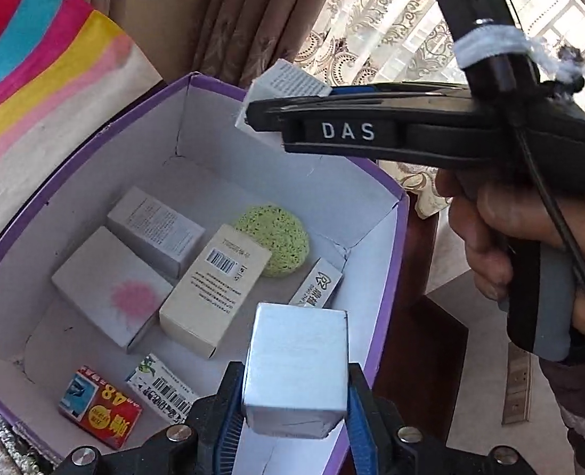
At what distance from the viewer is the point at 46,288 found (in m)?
0.214

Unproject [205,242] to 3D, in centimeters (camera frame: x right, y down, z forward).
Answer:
(-8.5, 0.4, 31.3)

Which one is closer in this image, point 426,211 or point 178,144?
point 178,144

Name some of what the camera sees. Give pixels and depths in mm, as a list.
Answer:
- purple cardboard box (31, 215): 161 mm
- plain white box (296, 367): 99 mm

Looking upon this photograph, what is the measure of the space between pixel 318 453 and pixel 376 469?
0.462ft

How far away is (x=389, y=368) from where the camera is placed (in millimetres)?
852

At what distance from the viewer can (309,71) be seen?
0.983 meters

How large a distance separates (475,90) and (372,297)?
7.59 inches

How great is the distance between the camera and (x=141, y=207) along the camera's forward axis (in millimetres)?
270

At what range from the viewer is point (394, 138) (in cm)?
9.9

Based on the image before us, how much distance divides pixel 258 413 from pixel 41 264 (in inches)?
8.30

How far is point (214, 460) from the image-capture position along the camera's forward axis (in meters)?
0.064

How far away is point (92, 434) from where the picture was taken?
172 mm

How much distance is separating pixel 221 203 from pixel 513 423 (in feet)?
2.833

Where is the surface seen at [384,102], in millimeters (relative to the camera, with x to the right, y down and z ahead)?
(30, -46, 101)

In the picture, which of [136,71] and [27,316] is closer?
[27,316]

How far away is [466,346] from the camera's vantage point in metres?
0.974
